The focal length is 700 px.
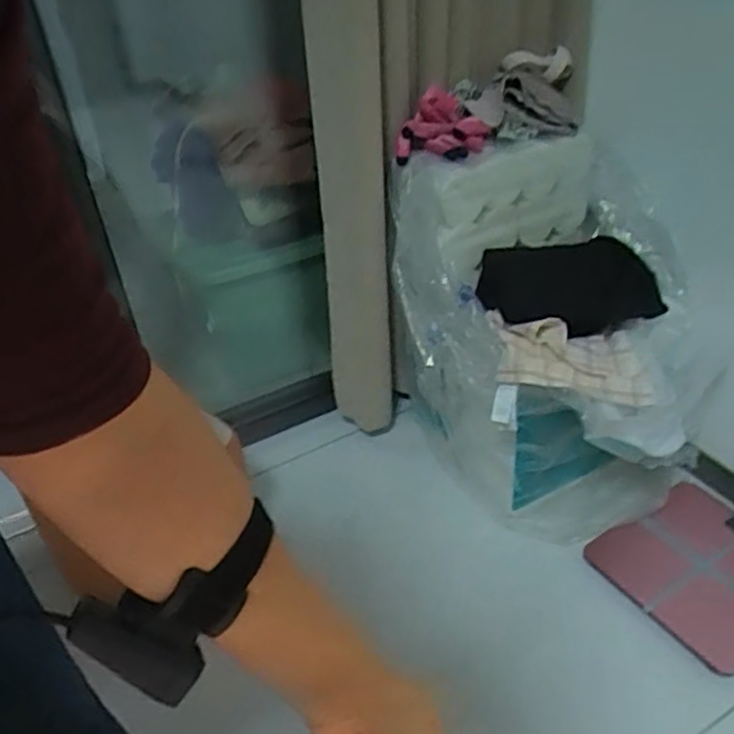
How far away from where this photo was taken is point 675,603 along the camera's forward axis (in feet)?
3.484

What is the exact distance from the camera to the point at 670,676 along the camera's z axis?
1041 mm

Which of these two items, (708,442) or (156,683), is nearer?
(156,683)

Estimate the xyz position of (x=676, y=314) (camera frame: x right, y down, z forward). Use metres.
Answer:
(0.485, -0.082, 1.094)

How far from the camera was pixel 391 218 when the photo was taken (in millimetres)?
1154

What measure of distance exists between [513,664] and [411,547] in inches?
11.48

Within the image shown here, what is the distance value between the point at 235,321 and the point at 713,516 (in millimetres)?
1037

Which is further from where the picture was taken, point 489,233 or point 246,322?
point 246,322

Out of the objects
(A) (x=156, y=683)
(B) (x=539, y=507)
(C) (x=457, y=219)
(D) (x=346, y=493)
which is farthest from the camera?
(D) (x=346, y=493)

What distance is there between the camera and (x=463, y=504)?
1.325 meters

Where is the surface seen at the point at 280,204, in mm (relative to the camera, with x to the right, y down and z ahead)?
(-169, -316, 1354)

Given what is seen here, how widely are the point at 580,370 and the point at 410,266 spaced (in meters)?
0.315

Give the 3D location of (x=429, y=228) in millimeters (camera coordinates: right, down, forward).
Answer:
(103, -228, 1145)

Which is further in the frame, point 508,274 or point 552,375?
point 508,274

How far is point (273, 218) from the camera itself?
1388 millimetres

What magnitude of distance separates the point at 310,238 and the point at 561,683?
0.913 metres

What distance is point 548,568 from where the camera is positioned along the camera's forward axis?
1.204m

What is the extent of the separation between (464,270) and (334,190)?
0.266 meters

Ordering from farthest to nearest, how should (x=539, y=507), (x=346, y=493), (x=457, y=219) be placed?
(x=346, y=493)
(x=539, y=507)
(x=457, y=219)

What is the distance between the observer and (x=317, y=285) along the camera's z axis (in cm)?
139.8

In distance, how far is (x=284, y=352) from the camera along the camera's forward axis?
153.9 centimetres

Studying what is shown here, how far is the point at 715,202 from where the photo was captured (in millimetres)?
1008

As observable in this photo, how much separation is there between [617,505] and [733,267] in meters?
0.439
